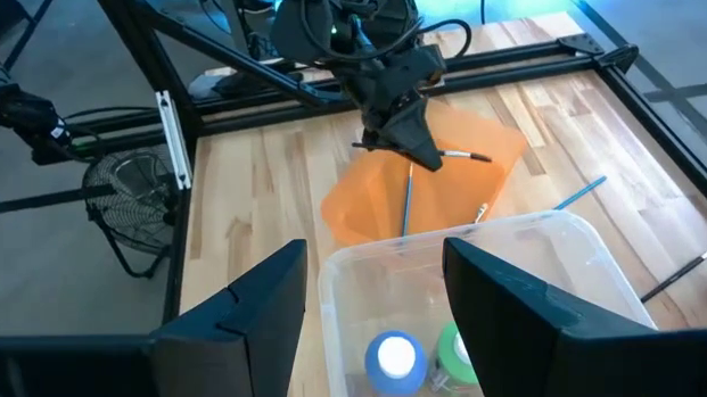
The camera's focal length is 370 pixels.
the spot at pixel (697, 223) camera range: 491 millimeters
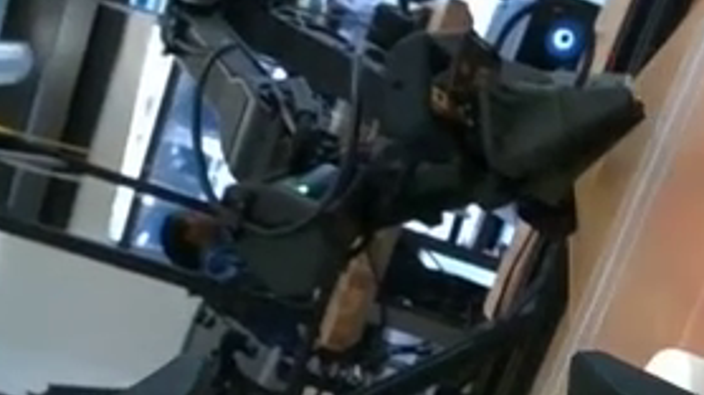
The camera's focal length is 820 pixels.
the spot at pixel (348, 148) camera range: 502 millimeters
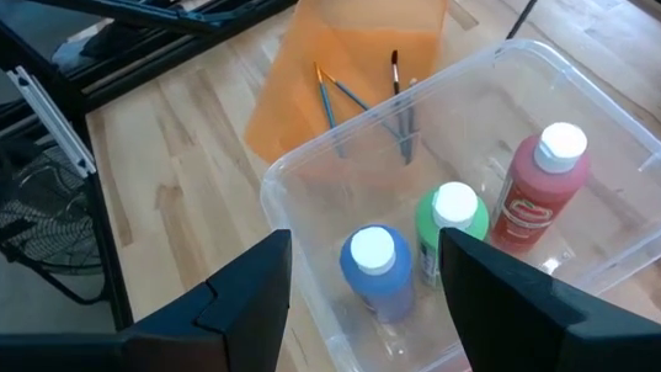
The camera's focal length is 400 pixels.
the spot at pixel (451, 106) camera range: 353 millimeters
